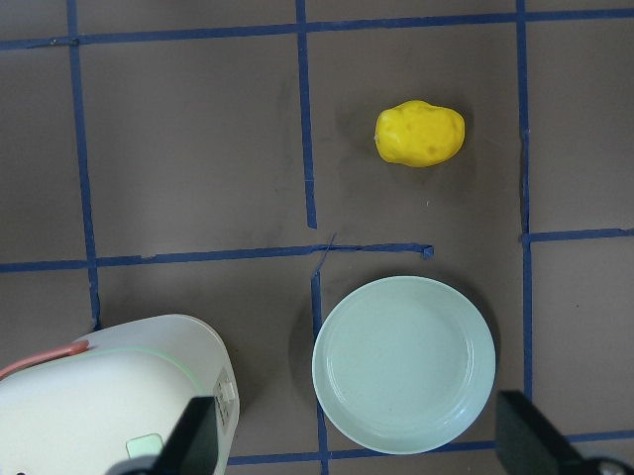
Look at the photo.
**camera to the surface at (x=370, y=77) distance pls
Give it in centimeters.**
Roughly 49.8 centimeters.

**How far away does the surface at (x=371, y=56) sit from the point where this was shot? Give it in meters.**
Roughly 0.496 meters.

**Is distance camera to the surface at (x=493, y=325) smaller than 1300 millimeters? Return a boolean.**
True

